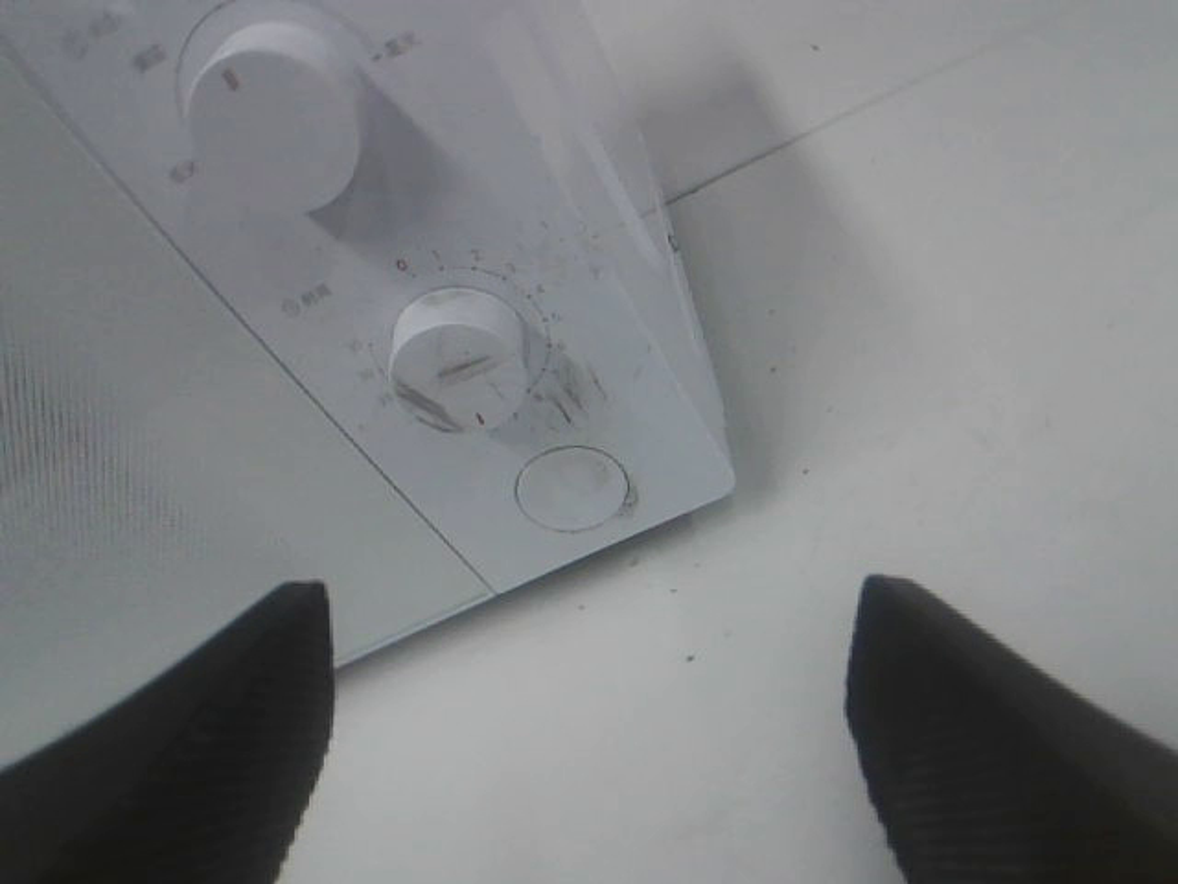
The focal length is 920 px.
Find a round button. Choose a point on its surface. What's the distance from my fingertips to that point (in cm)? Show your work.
Where the fingertips would meet: at (590, 645), depth ≈ 12.0 cm
Round button: at (571, 488), depth ≈ 28.8 cm
Forward = object depth - fingertip depth = 28.8 - 12.0 = 16.8 cm
Right of the fingertips ≈ -0.6 cm
Down from the fingertips ≈ -0.5 cm
Total distance = sqrt(forward^2 + right^2 + down^2) = sqrt(16.8^2 + (-0.6)^2 + (-0.5)^2) = 16.8 cm
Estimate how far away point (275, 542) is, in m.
0.297
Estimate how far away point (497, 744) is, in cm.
29.2
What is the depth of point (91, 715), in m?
0.341
